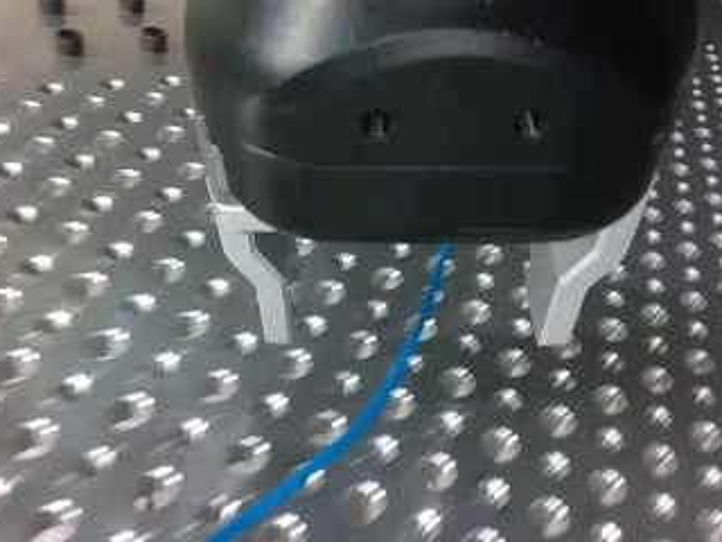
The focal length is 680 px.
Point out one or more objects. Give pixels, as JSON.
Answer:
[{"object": "thin blue cable", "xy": [377, 396]}]

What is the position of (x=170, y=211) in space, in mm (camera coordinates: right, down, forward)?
(-56, -18, 204)

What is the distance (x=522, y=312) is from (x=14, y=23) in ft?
0.69

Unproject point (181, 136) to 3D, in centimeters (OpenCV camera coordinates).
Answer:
(-6.0, -4.5, 23.1)

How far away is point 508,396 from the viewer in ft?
0.60

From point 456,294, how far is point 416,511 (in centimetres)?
7.3

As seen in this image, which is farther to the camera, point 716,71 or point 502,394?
point 716,71

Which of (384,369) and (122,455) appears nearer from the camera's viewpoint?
(122,455)

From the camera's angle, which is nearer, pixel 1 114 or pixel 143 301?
pixel 143 301

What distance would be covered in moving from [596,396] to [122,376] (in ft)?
0.41

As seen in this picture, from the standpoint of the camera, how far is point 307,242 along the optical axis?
20.6 centimetres

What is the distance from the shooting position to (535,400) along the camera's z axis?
0.18 m

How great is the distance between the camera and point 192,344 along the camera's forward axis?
172 mm

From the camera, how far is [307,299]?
0.19m

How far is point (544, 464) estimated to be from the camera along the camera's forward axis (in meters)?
0.17

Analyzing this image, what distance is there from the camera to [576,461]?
173 millimetres

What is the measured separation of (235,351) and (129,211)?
58 millimetres

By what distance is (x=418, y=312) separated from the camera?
0.20 m
